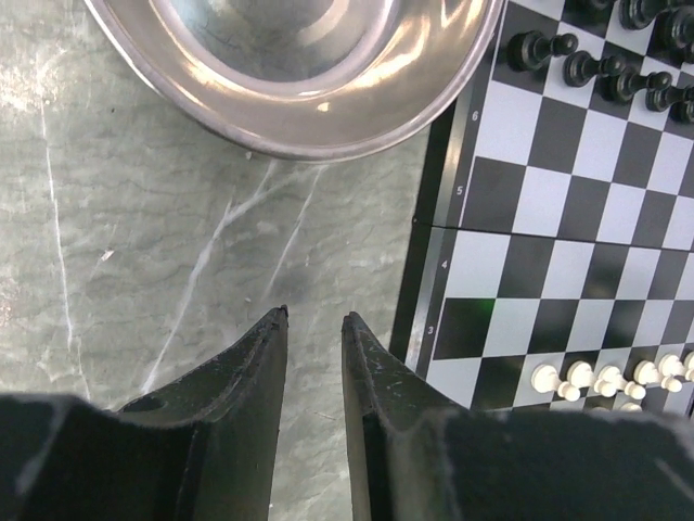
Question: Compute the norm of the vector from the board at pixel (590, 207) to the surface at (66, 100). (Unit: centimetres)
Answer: About 24.0 cm

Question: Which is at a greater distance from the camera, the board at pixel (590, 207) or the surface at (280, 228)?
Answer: The board at pixel (590, 207)

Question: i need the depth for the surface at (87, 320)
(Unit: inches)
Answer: About 6.5 in

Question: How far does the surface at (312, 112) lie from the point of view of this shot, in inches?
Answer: About 6.7 in

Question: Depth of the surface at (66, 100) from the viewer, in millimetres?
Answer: About 146 mm

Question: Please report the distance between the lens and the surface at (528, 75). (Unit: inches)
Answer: About 8.2 in

